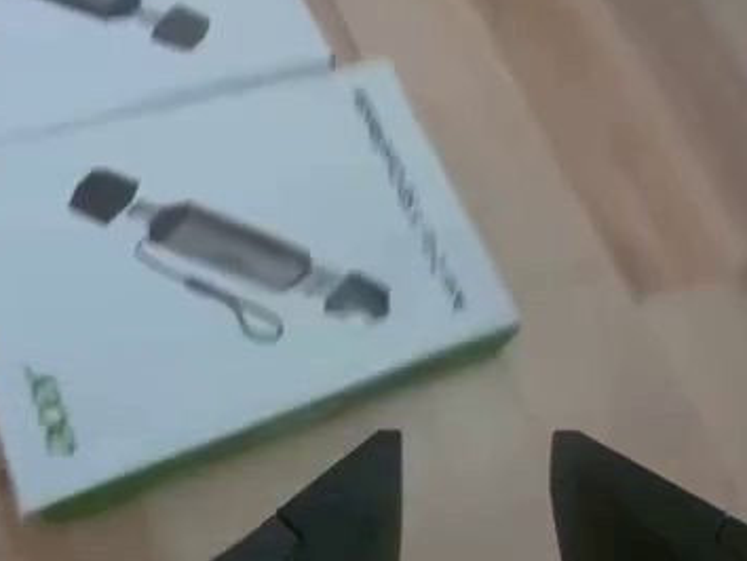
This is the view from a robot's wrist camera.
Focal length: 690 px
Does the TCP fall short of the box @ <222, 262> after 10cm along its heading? No
